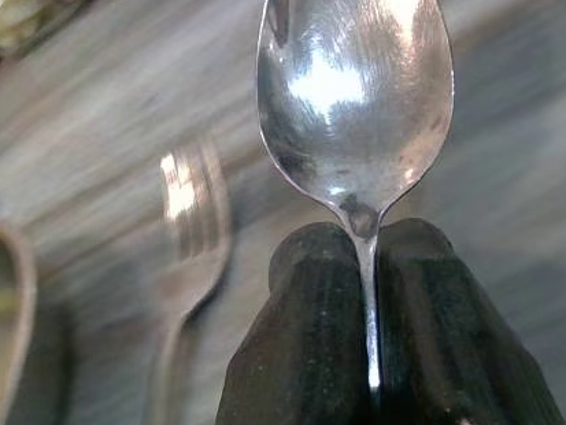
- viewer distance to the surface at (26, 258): 16.9 cm.
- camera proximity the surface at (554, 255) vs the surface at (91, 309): The surface at (554, 255).
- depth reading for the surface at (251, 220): 15.2 cm.
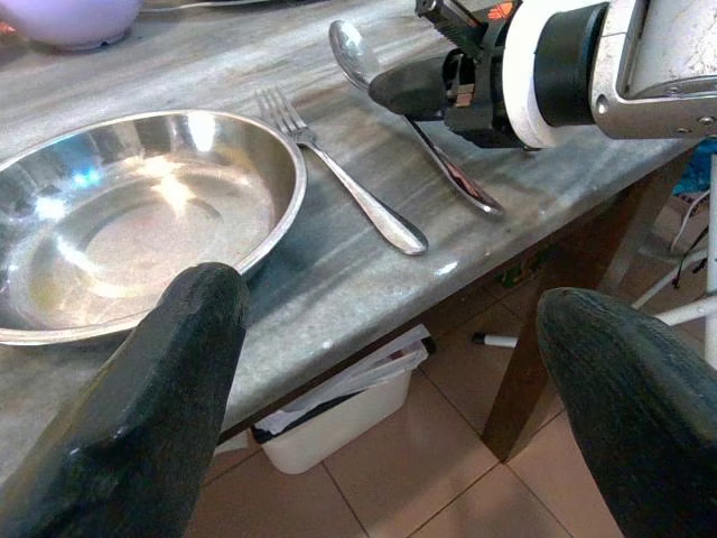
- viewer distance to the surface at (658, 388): 6.5 cm.
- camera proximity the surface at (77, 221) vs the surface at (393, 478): The surface at (77, 221).
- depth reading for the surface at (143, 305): 20.7 cm.
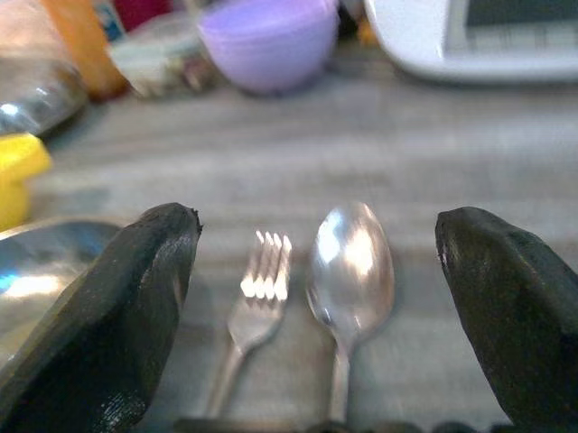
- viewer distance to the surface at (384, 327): 15.5 cm.
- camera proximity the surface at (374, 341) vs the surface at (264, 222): The surface at (374, 341).
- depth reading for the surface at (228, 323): 16.4 cm.
